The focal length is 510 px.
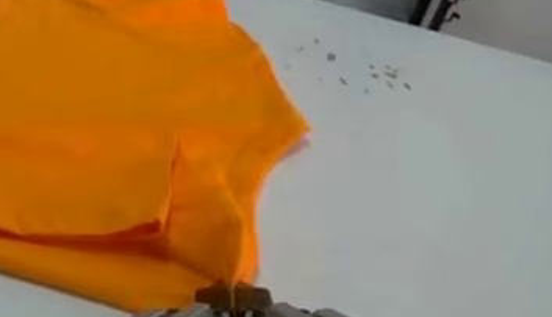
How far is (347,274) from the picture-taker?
262mm

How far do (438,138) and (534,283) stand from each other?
0.136 m

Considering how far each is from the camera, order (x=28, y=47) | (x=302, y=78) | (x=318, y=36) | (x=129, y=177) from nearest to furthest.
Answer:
1. (x=129, y=177)
2. (x=28, y=47)
3. (x=302, y=78)
4. (x=318, y=36)

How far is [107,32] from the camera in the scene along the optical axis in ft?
1.273

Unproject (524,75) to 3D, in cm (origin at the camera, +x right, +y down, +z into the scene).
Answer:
(25.3, -8.5, 56.8)

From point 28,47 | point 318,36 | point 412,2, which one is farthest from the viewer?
point 412,2

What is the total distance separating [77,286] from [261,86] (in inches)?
8.50

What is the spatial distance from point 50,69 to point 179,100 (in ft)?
0.295

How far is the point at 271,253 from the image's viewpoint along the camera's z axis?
10.16 inches

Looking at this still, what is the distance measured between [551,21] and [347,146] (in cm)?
187.0

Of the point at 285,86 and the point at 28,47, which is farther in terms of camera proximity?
the point at 285,86

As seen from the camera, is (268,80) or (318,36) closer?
(268,80)

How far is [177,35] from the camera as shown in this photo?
16.35 inches

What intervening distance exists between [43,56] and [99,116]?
0.080m

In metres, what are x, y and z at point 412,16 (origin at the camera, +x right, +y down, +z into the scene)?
(0.461, -0.491, 1.860)

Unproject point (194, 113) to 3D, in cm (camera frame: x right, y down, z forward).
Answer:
(-5.4, -3.0, 33.5)

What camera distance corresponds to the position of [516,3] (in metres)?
1.902

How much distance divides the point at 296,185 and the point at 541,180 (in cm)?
20.0

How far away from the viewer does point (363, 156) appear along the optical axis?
35.5cm

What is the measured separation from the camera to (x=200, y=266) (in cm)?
25.6

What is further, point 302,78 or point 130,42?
point 302,78

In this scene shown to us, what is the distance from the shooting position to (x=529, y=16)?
6.316 feet

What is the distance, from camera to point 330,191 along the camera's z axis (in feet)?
1.030
